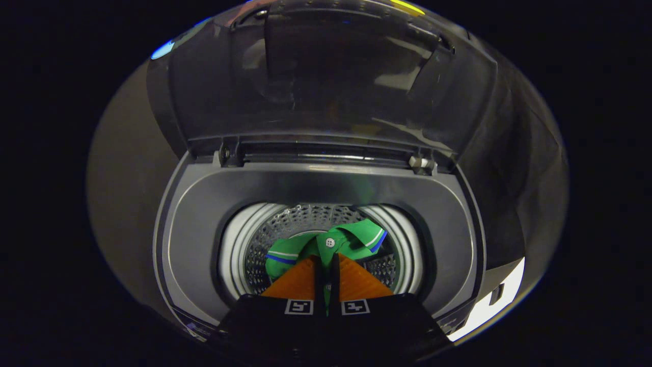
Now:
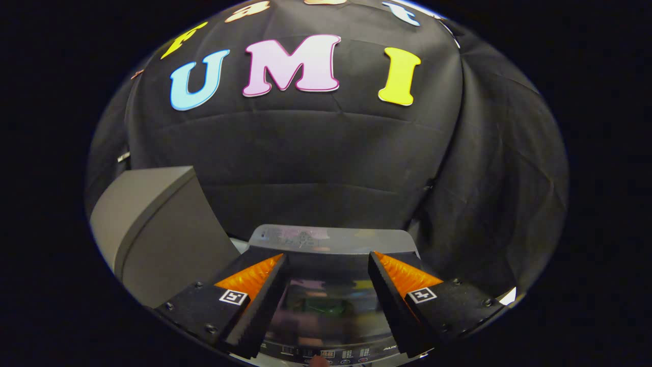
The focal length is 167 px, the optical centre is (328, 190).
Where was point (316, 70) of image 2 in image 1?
out of view
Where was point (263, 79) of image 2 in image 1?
out of view
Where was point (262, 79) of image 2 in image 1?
out of view
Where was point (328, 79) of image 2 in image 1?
out of view
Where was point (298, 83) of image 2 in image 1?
out of view
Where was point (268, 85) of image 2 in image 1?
out of view
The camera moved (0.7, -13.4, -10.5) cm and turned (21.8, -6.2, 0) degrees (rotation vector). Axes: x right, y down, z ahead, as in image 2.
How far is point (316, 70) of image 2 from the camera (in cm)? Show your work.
Same point in image 1: out of view, so can't triangulate
Depth by eye: about 41.8 cm
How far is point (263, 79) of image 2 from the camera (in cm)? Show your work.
Same point in image 1: out of view, so can't triangulate
Depth by eye: about 42.1 cm
